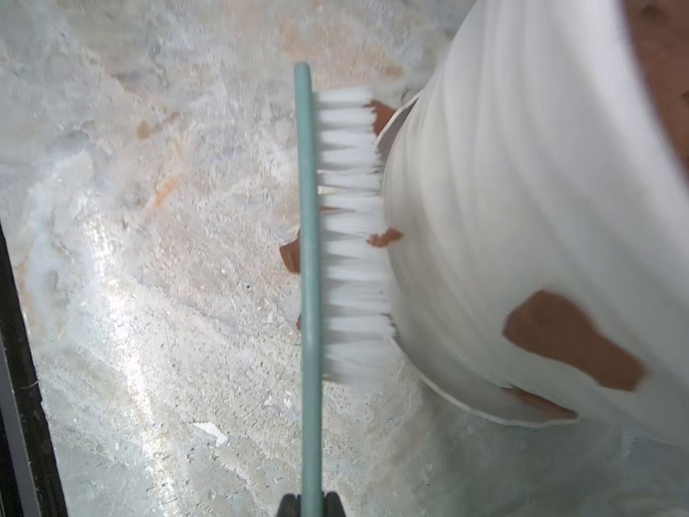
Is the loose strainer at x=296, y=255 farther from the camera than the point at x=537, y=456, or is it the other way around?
loose strainer not visible
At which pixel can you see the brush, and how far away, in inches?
x=309, y=265, 3.3 inches
